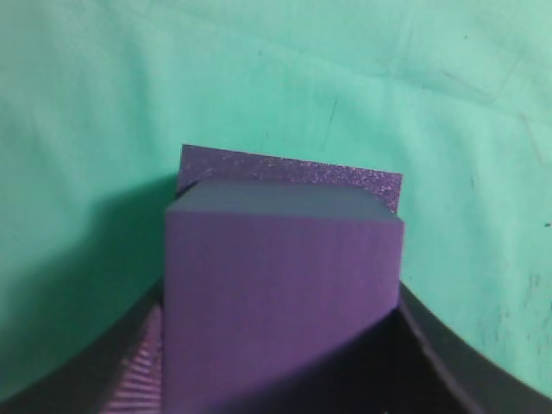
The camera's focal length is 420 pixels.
What depth would a depth sensor at the camera report for the block @ (280, 294) in meters? Return JSON.
Answer: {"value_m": 0.096}
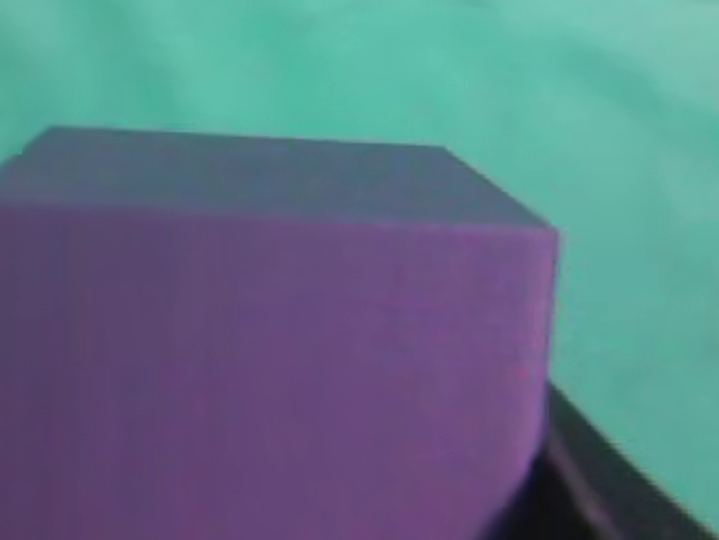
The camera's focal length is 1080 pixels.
What depth would a depth sensor at the camera report for point (190, 371) in meters? Return JSON.
Answer: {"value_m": 0.095}
